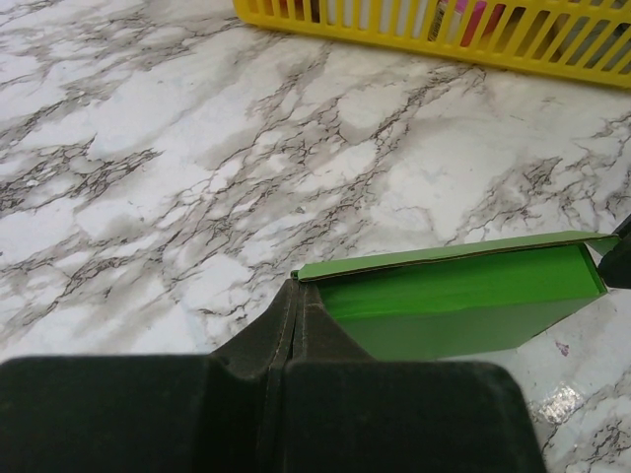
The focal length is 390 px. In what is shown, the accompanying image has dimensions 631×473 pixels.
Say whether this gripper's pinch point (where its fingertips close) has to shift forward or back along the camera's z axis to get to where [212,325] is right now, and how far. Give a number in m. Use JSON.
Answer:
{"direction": "forward", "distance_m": 0.078}

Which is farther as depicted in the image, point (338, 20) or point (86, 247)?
point (338, 20)

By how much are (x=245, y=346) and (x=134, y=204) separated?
8.73 inches

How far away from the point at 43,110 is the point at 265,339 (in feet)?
1.09

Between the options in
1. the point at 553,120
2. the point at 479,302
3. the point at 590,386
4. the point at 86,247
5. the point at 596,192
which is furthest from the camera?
the point at 553,120

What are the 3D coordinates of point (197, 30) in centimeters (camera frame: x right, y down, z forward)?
(-11.6, -20.3, 36.9)

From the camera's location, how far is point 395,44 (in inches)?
13.47

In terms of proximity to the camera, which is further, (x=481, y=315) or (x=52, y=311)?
(x=52, y=311)

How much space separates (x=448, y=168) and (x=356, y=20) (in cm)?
15.5

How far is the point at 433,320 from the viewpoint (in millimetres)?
160

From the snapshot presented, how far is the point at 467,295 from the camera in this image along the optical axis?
0.15 metres

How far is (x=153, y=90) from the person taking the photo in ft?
1.07

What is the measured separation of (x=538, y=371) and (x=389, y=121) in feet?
0.68

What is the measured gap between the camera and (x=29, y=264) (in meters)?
0.24

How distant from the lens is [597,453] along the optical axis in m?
0.20

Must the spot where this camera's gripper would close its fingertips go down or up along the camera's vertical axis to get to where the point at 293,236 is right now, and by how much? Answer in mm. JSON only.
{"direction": "up", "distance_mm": 22}

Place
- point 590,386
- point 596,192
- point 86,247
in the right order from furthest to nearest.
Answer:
point 596,192 → point 86,247 → point 590,386

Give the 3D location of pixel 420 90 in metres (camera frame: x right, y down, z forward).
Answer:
(0.089, -0.131, 0.333)

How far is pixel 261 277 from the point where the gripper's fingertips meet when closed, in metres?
0.10

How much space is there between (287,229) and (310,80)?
0.15m

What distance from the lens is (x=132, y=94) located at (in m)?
0.32

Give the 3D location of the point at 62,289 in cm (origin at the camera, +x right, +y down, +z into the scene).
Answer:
(-15.8, 3.0, 23.6)

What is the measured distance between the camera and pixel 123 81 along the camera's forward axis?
0.33 meters

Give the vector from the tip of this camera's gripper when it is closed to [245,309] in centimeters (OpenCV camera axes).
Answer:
(-3.7, 2.3, 8.4)

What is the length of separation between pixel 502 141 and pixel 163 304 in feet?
0.91

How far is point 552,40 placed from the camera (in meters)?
0.31
